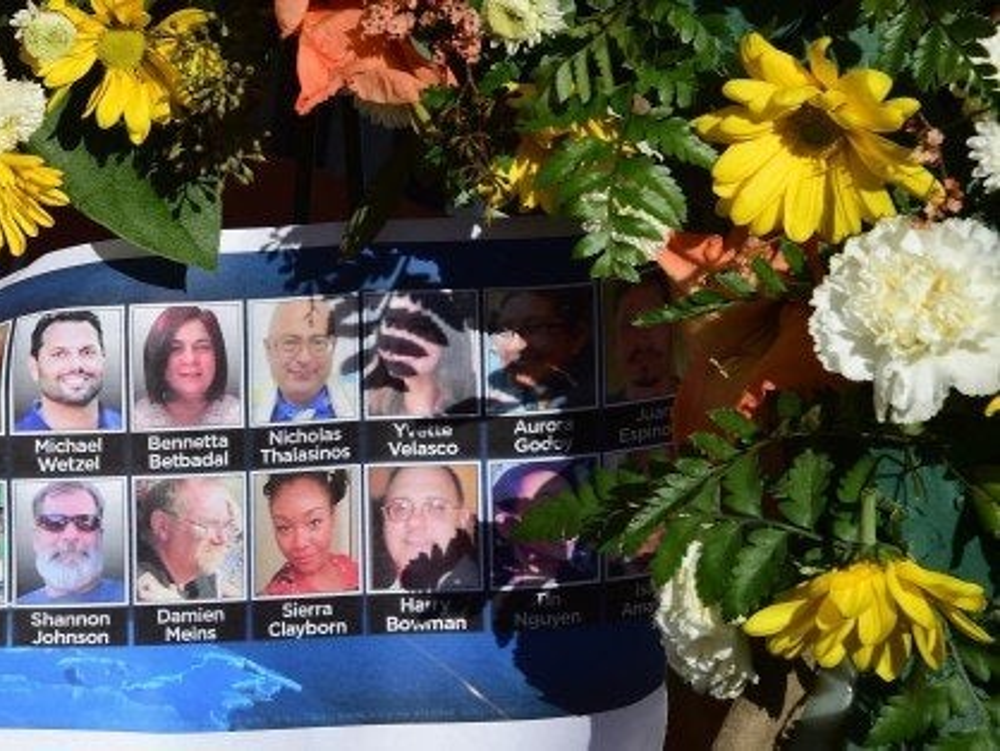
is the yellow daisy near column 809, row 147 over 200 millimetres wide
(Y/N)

N.

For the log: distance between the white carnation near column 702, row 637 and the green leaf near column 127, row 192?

238 millimetres.

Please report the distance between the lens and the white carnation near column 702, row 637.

910 millimetres.

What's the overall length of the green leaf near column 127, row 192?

72 millimetres.

